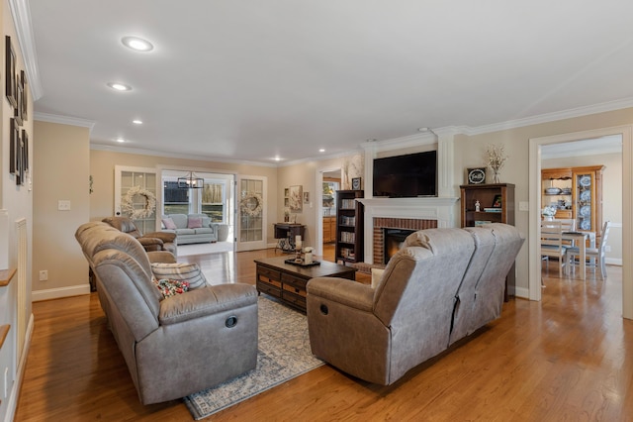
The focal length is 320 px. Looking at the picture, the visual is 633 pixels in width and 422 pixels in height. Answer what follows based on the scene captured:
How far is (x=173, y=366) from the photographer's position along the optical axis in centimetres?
187

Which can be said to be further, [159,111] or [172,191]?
[172,191]

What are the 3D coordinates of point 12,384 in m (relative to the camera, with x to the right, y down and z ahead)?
(-1.75, 1.00, 1.87)

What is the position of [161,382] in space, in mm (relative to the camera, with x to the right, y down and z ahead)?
(-875, 970, 1836)

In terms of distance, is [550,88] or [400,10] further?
[550,88]

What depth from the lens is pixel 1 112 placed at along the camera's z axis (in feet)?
5.26

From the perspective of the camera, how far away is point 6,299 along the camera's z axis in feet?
5.14

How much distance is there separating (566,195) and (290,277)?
256 inches

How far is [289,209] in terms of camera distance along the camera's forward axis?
848cm

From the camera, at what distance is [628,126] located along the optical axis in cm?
351

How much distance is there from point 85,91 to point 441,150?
452cm

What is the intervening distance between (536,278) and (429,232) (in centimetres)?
312

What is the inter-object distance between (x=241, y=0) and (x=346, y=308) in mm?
1982

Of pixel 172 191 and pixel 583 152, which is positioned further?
pixel 172 191

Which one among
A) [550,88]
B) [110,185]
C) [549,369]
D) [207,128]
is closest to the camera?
[549,369]

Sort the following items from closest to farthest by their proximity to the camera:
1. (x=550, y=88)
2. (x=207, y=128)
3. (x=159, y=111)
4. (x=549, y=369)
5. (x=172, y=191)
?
(x=549, y=369)
(x=550, y=88)
(x=159, y=111)
(x=207, y=128)
(x=172, y=191)

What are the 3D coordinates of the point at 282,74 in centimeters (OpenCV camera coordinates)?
(-30, -121, 289)

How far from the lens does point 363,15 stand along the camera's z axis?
1.99 m

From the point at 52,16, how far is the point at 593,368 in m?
4.44

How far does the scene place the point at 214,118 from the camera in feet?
14.2

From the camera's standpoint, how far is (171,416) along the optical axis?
1.84 metres

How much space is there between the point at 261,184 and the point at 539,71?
22.2ft

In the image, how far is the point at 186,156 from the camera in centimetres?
726
